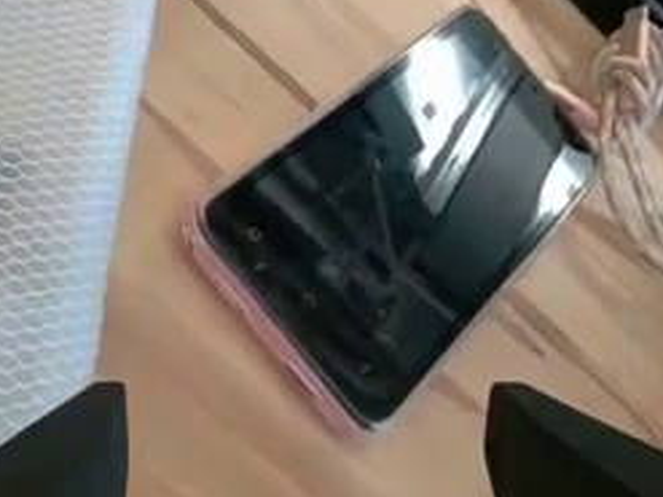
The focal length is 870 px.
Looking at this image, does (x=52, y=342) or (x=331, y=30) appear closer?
(x=52, y=342)

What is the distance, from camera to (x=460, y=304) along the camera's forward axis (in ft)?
0.830

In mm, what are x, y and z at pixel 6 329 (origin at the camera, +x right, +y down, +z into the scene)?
(-71, 18, 184)

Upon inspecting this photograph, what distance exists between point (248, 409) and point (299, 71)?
0.107 metres

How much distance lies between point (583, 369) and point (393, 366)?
0.079 metres

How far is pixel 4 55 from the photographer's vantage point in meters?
0.211

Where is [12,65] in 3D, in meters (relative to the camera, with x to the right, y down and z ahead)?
(-0.080, -0.045, 0.211)

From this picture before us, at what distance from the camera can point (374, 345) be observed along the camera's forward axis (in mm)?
230

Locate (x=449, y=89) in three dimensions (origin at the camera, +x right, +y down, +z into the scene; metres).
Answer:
(0.037, -0.050, 0.286)

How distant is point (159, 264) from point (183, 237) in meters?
0.011

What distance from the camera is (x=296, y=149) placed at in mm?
242

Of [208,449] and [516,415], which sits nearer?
[516,415]

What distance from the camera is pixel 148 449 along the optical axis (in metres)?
0.191

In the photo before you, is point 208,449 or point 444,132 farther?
point 444,132

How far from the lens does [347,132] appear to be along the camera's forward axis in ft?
0.834

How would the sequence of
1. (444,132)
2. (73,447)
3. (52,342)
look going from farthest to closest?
1. (444,132)
2. (52,342)
3. (73,447)

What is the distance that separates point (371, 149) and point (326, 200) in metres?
0.026

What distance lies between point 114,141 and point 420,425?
4.33 inches

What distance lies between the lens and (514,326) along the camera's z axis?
0.269 meters

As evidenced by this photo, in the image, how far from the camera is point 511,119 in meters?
0.297

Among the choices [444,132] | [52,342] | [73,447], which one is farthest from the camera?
[444,132]

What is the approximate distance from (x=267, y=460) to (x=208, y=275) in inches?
1.88

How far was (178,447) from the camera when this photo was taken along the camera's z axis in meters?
0.195
